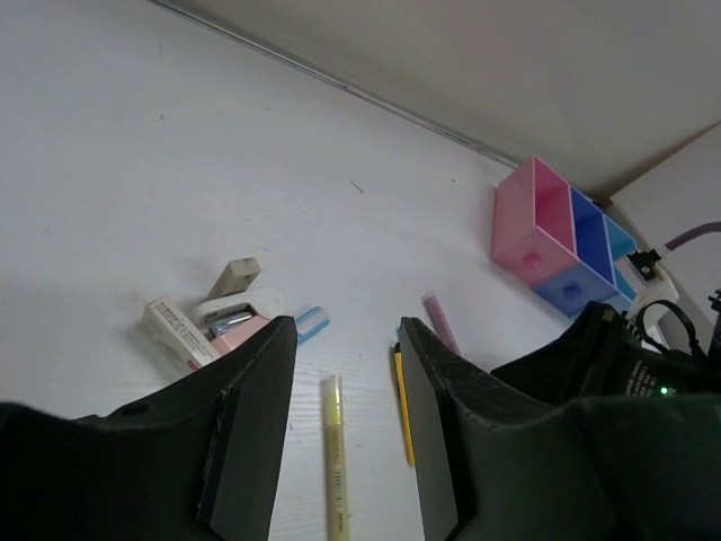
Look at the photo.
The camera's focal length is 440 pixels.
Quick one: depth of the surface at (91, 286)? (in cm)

28.6 centimeters

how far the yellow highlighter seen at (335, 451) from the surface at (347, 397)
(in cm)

4.5 centimeters

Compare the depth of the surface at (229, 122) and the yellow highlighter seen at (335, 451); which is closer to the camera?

The yellow highlighter seen at (335, 451)

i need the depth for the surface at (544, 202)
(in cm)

65.3 centimeters

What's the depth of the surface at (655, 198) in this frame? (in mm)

819 millimeters

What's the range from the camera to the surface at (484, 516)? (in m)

0.060 meters

